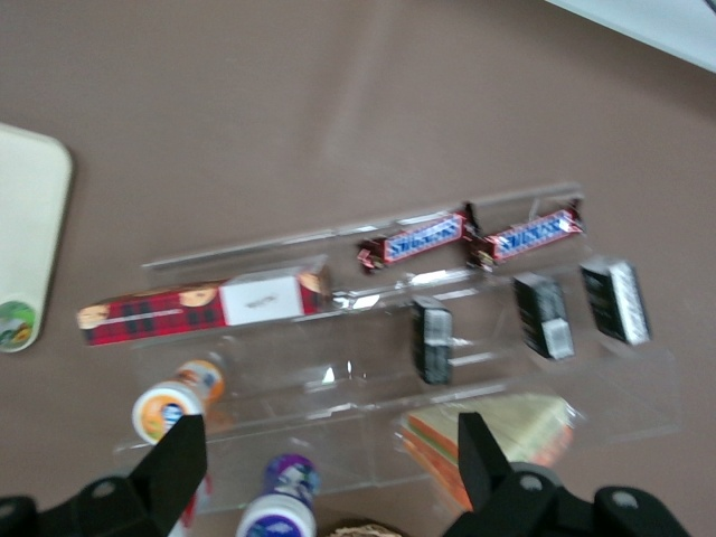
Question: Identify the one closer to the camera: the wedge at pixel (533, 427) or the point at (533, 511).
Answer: The point at (533, 511)

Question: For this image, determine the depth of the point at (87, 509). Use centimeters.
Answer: Approx. 9.0 cm

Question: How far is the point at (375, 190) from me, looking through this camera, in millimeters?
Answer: Approx. 520 mm

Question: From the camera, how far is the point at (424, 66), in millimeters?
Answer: Approx. 508 mm

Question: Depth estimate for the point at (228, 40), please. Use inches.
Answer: Approx. 19.8 in

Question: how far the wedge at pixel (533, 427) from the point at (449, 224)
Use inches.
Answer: Approx. 8.8 in

